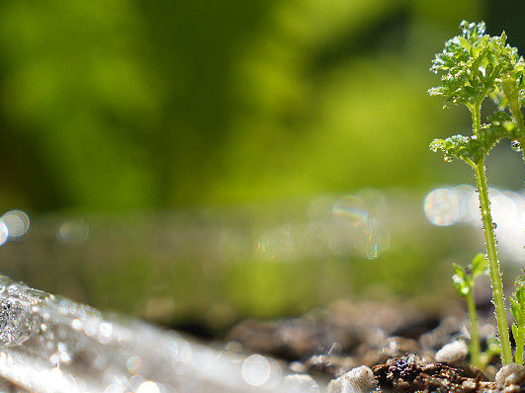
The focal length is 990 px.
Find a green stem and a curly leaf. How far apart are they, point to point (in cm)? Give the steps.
Green stem: at (493, 263), depth ≈ 14.7 cm
Curly leaf: at (472, 64), depth ≈ 13.6 cm
Gap across the image ≈ 2.8 cm
Depth gap = 14.7 − 13.6 = 1.1 cm
Straight-line distance = √(gap across the image² + depth gap²) = √(2.8² + 1.1²) = 3.0 cm
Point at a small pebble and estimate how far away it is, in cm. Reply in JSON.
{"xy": [354, 379], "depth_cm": 14.2}
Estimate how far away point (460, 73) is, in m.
0.137
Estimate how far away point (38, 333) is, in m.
0.139
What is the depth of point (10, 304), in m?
0.144
